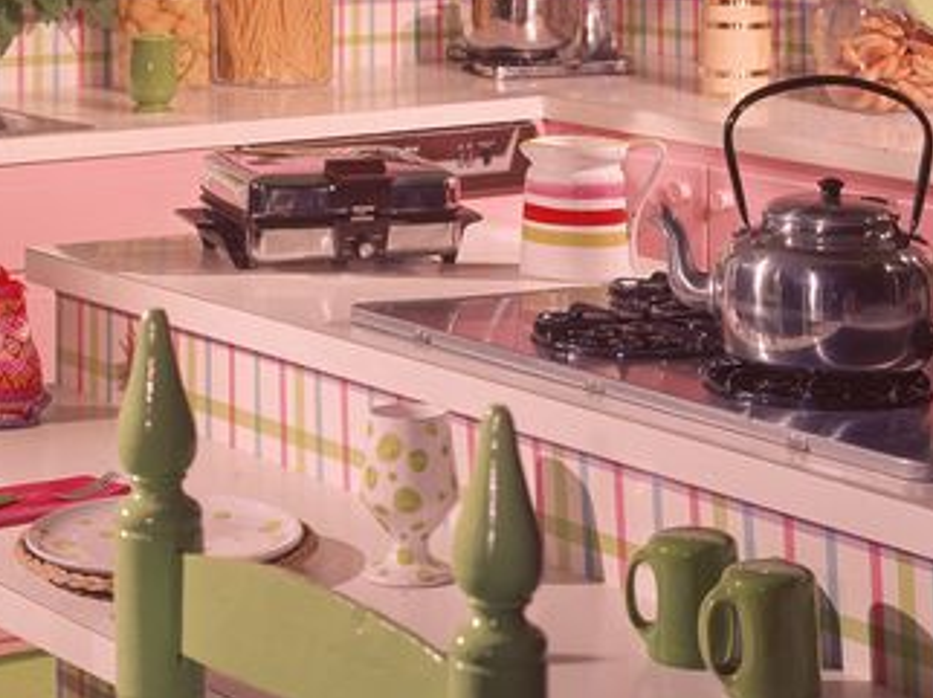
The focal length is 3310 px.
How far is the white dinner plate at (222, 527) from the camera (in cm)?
327.7
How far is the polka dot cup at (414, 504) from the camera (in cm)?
318.9
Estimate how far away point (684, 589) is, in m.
2.908
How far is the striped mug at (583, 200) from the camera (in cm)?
394.5
